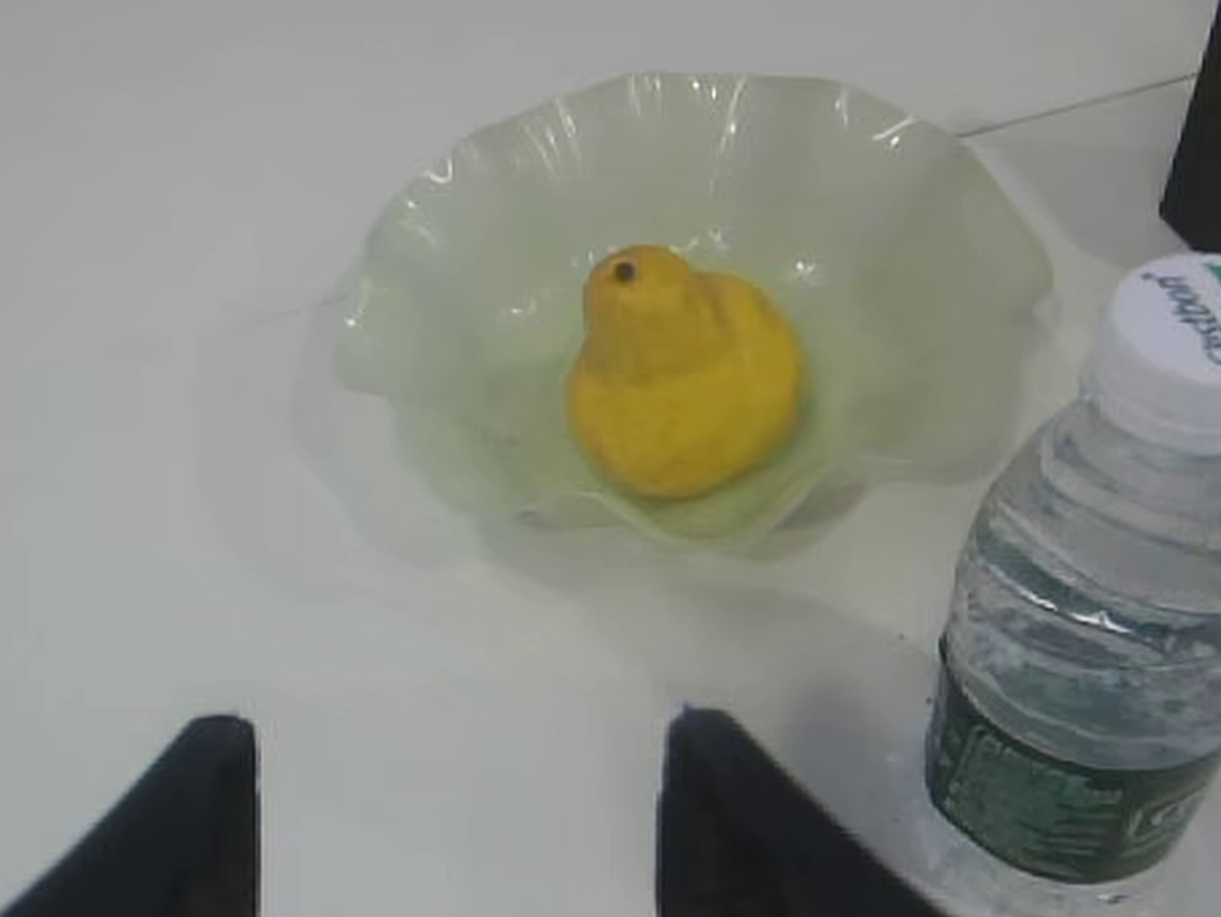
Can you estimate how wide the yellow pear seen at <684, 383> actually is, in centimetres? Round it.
7 cm
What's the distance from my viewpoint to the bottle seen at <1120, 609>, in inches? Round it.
10 in
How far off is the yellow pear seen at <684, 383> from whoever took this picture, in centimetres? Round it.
39 cm
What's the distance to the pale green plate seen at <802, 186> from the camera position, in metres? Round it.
0.48 m
